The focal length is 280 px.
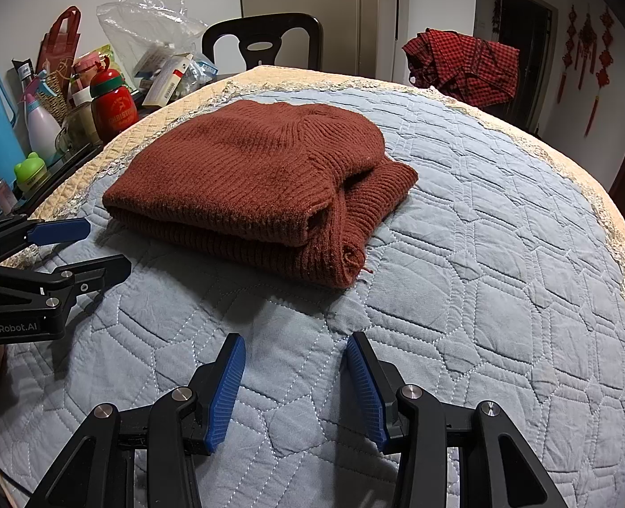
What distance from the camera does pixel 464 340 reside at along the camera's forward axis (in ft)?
0.39

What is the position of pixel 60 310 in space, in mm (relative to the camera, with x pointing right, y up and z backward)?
(-112, -23, -82)

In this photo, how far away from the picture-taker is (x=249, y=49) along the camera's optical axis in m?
0.69

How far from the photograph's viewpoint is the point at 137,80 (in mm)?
450

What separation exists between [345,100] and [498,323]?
13.88 inches

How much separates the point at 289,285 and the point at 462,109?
0.46 meters

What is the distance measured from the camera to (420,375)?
0.356 feet

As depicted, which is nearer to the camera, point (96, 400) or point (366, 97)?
point (96, 400)

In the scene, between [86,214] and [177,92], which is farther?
[177,92]

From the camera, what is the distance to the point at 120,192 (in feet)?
0.48

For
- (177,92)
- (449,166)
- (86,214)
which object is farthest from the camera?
(177,92)

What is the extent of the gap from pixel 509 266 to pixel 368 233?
0.11 meters

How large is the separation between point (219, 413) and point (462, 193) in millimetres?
234

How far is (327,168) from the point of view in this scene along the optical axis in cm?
13.9

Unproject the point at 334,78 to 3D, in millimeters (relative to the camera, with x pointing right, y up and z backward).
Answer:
(53, 371, -494)

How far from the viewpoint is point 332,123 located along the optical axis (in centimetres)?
18.9

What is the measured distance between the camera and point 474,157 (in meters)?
0.26

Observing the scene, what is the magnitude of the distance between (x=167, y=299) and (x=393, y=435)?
12.7 cm

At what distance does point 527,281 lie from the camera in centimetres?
14.5

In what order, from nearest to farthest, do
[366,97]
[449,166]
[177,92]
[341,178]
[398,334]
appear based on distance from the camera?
1. [398,334]
2. [341,178]
3. [449,166]
4. [366,97]
5. [177,92]

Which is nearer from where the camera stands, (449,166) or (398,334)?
(398,334)

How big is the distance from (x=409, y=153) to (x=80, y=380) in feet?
1.03

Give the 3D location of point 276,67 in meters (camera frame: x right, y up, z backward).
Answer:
(-0.083, 0.485, -0.587)
